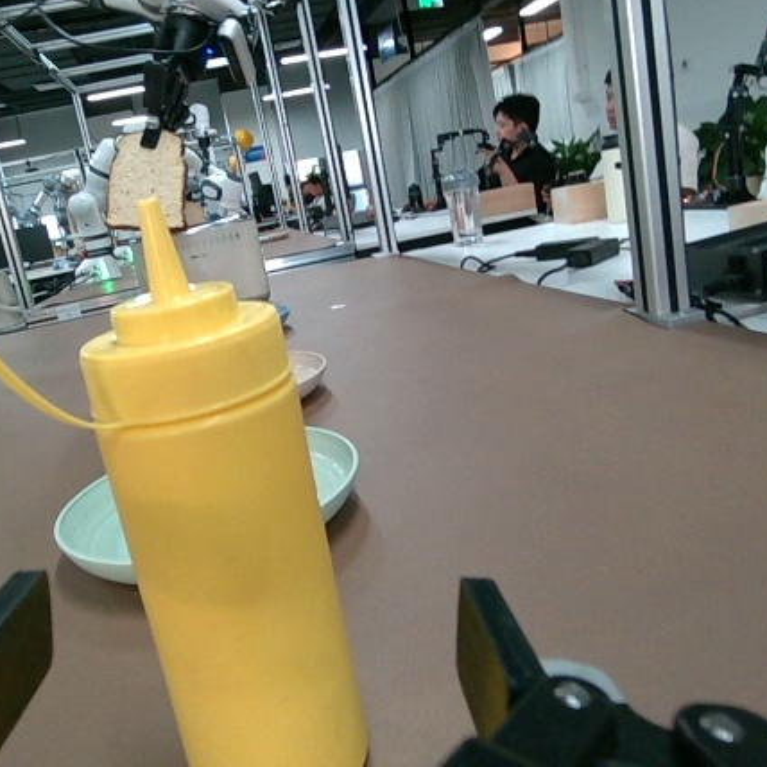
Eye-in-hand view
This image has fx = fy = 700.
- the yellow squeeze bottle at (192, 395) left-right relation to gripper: left
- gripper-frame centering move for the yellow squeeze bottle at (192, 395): 2.0 centimetres to the left / 4.2 centimetres up
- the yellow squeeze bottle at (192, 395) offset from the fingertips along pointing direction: 2.9 centimetres
